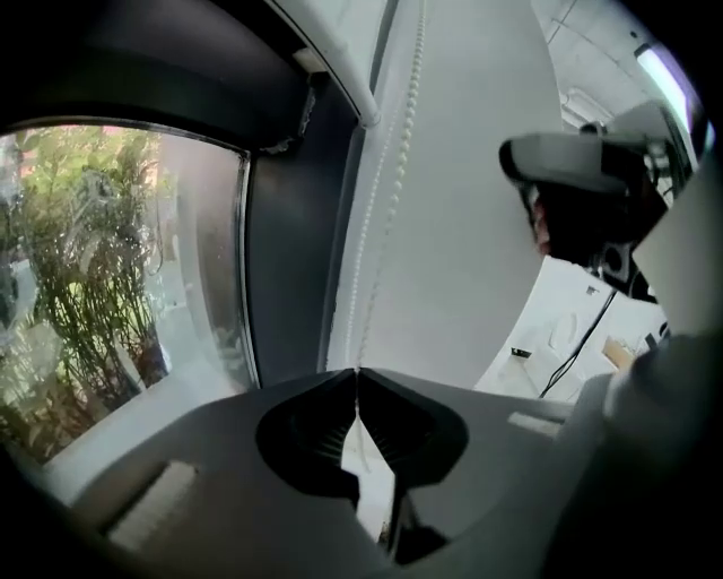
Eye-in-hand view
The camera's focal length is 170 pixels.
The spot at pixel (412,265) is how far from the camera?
about 18.6 centimetres

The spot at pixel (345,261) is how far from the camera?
about 20.5 centimetres

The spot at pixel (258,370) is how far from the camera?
about 29.6 centimetres

